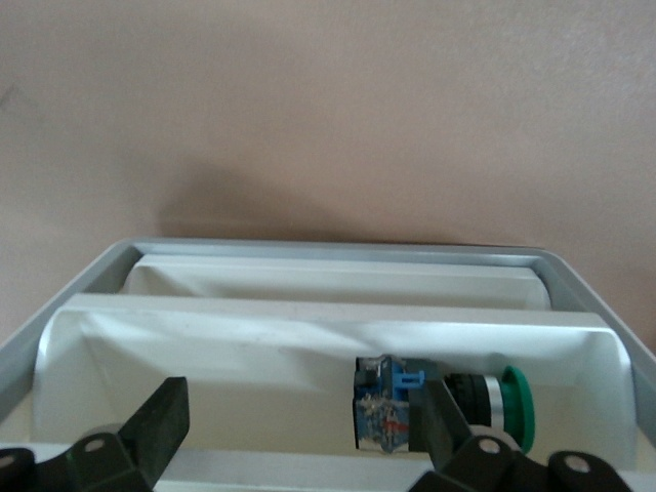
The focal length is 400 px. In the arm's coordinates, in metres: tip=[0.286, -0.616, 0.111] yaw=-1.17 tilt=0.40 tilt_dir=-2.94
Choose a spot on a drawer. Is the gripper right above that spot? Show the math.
Drawer: at (308, 328)
Spot straight below the gripper: (306, 400)
Gap right in the picture ≈ -0.003 m
Gap up in the picture ≈ 0.016 m
Picture right, in the arm's axes = (cos(yaw), sin(yaw)) = (cos(-1.17), sin(-1.17)) = (0.390, -0.921)
Picture up, in the arm's axes = (-sin(yaw), cos(yaw)) = (0.921, 0.390)
Move = gap right × picture right + gap up × picture up = -0.003 × (0.390, -0.921) + 0.016 × (0.921, 0.390) = (0.014, 0.009) m
Target = tip + move = (0.286, -0.616) + (0.014, 0.009) = (0.300, -0.607) m
Length of the move = √(0.014² + 0.009²) = 0.017 m
Lined up (within 0.02 m)? 0.017 < 0.02, so yes
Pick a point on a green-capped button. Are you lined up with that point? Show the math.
Green-capped button: at (482, 405)
Spot straight below the gripper: (306, 400)
Gap right in the picture ≈ 0.075 m
Gap up in the picture ≈ -0.010 m
Picture right, in the arm's axes = (cos(yaw), sin(yaw)) = (cos(-1.17), sin(-1.17)) = (0.390, -0.921)
Picture up, in the arm's axes = (-sin(yaw), cos(yaw)) = (0.921, 0.390)
Move = gap right × picture right + gap up × picture up = 0.075 × (0.390, -0.921) + (-0.010) × (0.921, 0.390) = (0.020, -0.073) m
Target = tip + move = (0.286, -0.616) + (0.020, -0.073) = (0.306, -0.689) m
Length of the move = √(0.020² + (-0.073)²) = 0.076 m
Lined up (within 0.02 m)? 0.076 ≥ 0.02, so no
